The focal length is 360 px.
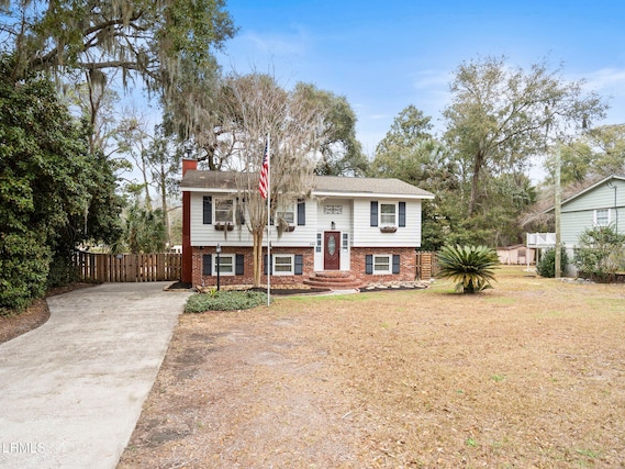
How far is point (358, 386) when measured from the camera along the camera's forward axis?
4255mm

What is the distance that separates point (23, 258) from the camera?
329 inches

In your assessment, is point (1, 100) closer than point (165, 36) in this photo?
Yes

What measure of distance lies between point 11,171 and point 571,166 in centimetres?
3665

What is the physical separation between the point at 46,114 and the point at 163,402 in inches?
304

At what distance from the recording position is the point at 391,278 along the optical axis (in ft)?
51.1

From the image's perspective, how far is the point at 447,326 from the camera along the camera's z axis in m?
7.27

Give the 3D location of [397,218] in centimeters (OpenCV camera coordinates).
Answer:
(365, -72, 1551)

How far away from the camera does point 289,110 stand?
497 inches

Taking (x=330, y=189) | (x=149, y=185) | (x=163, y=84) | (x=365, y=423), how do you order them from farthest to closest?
1. (x=149, y=185)
2. (x=330, y=189)
3. (x=163, y=84)
4. (x=365, y=423)

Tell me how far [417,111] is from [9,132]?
28.6m

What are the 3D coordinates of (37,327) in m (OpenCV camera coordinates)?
(-5.56, 1.89, 7.21)

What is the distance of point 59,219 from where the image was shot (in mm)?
9285

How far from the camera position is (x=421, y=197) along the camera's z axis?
15.6m

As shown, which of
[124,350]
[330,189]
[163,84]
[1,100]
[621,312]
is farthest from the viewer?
[330,189]

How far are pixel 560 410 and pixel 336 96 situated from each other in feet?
72.7

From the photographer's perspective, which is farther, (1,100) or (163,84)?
(163,84)

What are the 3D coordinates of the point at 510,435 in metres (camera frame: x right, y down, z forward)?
(1.70, 1.73, 3.10)

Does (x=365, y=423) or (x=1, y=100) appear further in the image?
(x=1, y=100)

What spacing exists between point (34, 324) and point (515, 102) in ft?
87.2

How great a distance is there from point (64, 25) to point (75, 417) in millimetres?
8445

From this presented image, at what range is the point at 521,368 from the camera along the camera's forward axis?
188 inches

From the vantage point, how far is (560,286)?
13.5m
